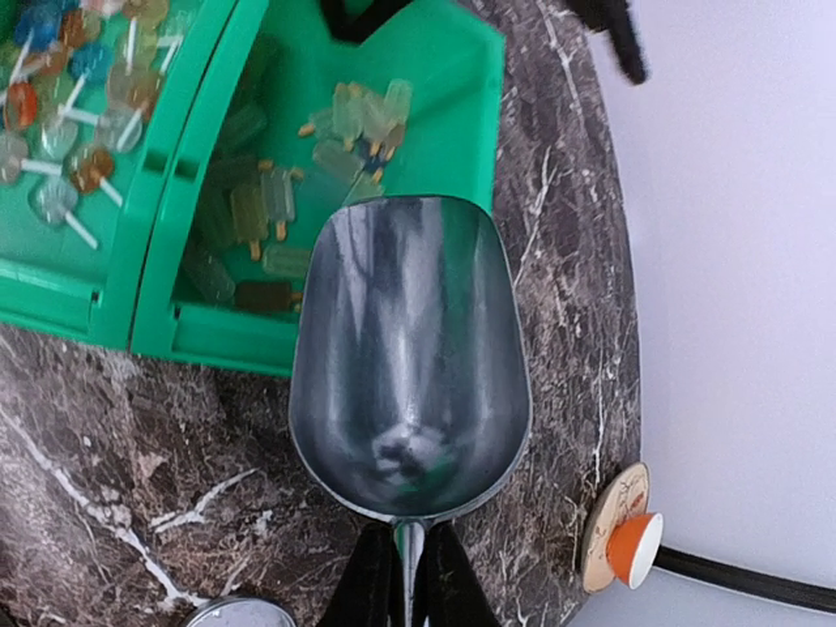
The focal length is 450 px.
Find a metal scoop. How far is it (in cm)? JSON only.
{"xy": [410, 395], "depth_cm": 9.8}
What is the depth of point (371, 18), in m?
0.169
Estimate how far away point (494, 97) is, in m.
0.184
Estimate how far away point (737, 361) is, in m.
0.491
